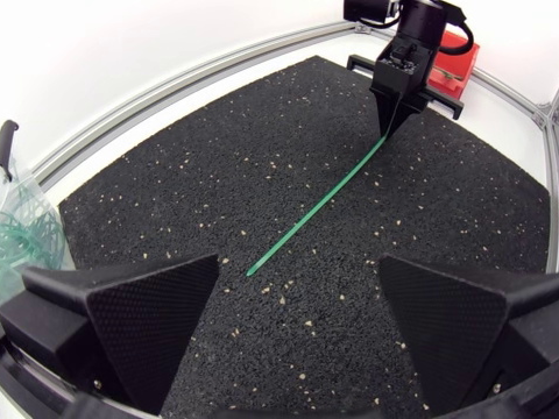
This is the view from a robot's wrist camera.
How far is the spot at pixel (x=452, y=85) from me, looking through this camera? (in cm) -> Approximately 39.7 cm.
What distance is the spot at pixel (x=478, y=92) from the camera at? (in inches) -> Approximately 19.9 in.
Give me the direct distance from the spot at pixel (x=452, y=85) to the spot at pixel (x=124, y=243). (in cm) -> Approximately 60.6 cm.
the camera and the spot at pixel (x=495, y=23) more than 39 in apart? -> No.
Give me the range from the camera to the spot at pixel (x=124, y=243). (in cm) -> Approximately 26.7 cm.
